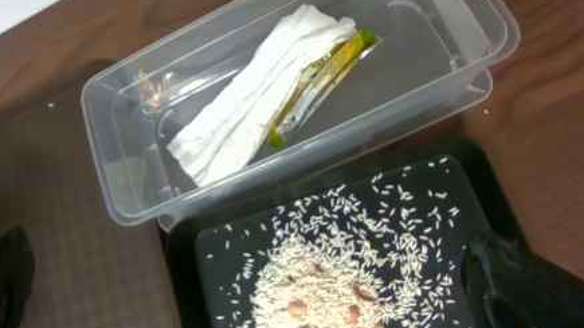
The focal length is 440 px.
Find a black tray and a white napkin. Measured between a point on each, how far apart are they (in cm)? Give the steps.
Black tray: at (199, 235), depth ≈ 41.0 cm
White napkin: at (214, 145), depth ≈ 40.9 cm
Gap across the image ≈ 8.6 cm
Depth gap = 41.0 - 40.9 = 0.1 cm
Distance = sqrt(gap across the image^2 + depth gap^2) = sqrt(8.6^2 + 0.1^2) = 8.6 cm
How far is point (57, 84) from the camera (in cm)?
51.1
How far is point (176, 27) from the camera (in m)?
0.484
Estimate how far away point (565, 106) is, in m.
0.352
